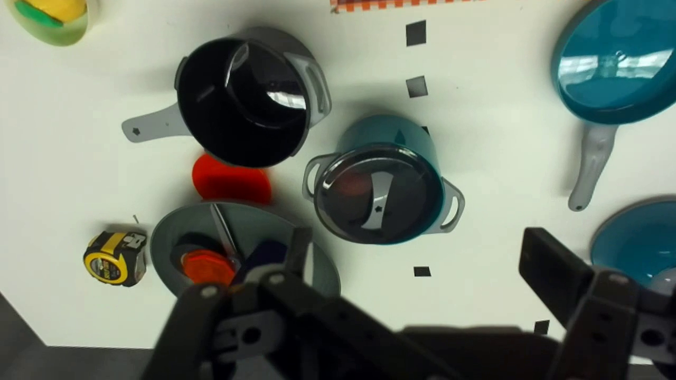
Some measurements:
Given the surface at (37, 138) and the black saucepan seen at (245, 103), return the one closer to the camera.

black saucepan seen at (245, 103)

Which is farther out, the surface at (424, 359) or the pot lid seen at (351, 202)?

pot lid seen at (351, 202)

Which of the surface at (385, 184) and the surface at (365, 322) is at the front, depth-wise?

surface at (365, 322)

Which one is closer up, the blue two-handled pot seen at (388, 132) or the surface at (315, 341)?

surface at (315, 341)

distance the black saucepan seen at (245, 103) and the pot lid seen at (351, 202)
Measure in meters. Leave out the unit.

0.152

